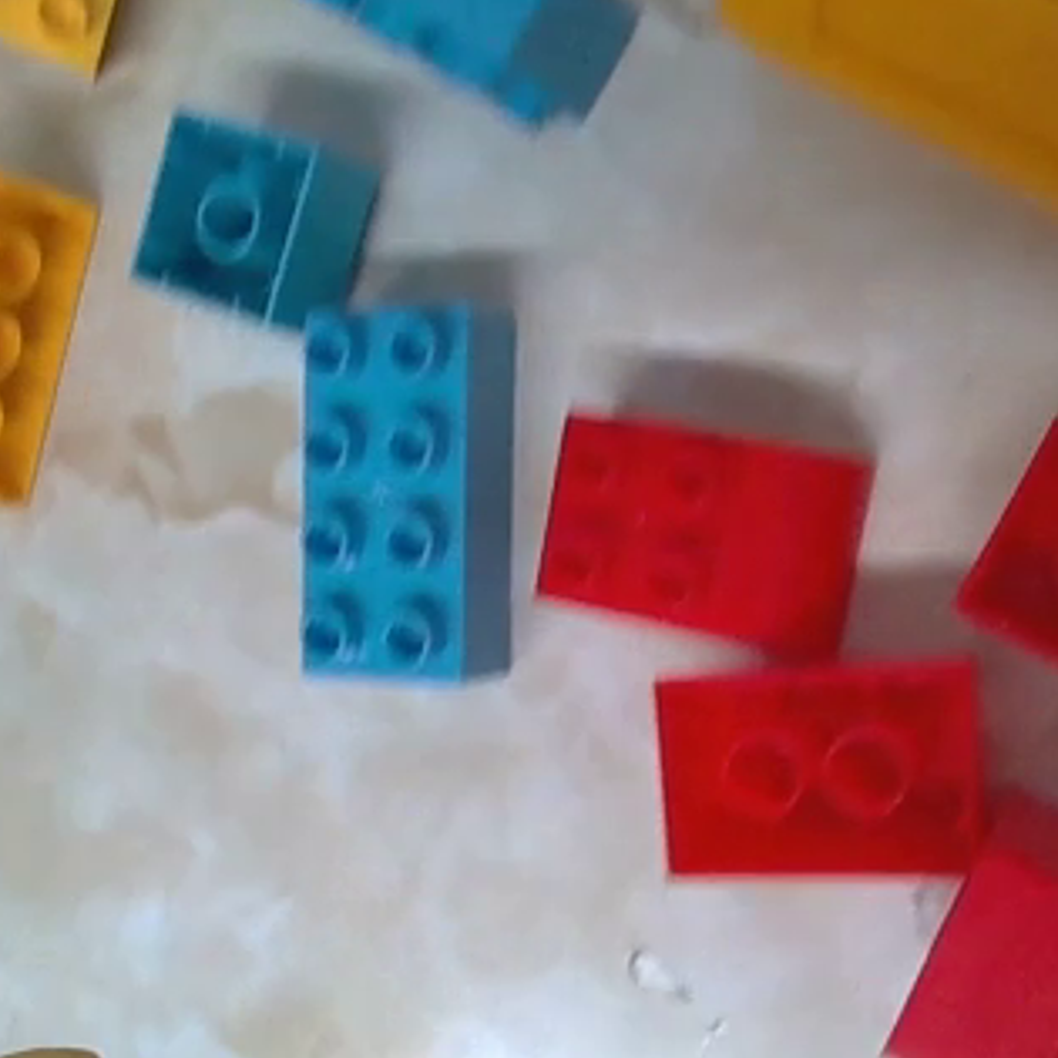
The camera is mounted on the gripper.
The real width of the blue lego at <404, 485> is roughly 36 mm.
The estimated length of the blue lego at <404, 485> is 62 mm.
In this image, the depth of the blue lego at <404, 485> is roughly 223 mm.
